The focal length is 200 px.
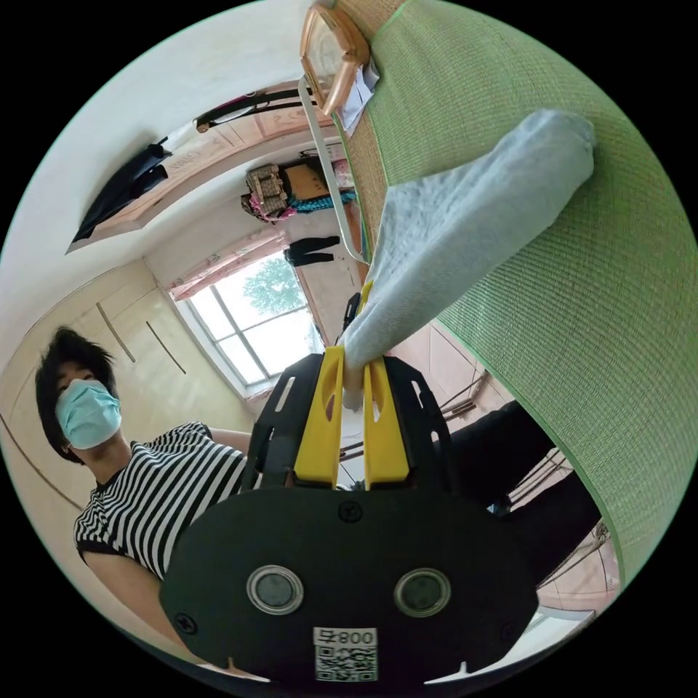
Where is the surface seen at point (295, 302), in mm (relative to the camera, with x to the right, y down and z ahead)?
(-962, -869, 3239)

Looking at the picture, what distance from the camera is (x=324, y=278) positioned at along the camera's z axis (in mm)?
2825

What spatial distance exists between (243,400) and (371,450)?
4568 mm

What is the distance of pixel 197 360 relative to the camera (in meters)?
2.96

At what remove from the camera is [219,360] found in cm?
345.9

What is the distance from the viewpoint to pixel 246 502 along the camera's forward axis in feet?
0.14

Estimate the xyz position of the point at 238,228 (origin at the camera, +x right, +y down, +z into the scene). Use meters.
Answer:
(-1.527, -1.683, 2.166)

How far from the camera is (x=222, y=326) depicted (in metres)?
3.20

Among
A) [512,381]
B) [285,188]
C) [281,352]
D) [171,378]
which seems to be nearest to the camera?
[512,381]

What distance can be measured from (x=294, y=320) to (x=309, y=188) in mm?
2176

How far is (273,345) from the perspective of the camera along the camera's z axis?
369.3 cm

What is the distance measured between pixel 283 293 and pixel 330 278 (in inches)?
32.95

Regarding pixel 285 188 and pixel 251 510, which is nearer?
pixel 251 510

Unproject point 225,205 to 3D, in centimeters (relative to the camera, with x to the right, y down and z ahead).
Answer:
(-166.9, -194.4, 191.5)

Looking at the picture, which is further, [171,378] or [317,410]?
[171,378]

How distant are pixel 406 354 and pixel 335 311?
4.289 feet

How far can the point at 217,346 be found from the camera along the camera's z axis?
11.143ft

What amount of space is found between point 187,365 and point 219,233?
6.914 ft

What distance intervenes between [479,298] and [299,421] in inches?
11.74

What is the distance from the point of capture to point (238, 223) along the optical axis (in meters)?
2.12

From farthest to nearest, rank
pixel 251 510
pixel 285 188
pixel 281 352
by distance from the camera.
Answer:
pixel 281 352, pixel 285 188, pixel 251 510

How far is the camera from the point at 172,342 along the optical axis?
8.094 feet

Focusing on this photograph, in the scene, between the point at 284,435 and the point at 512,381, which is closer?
the point at 284,435
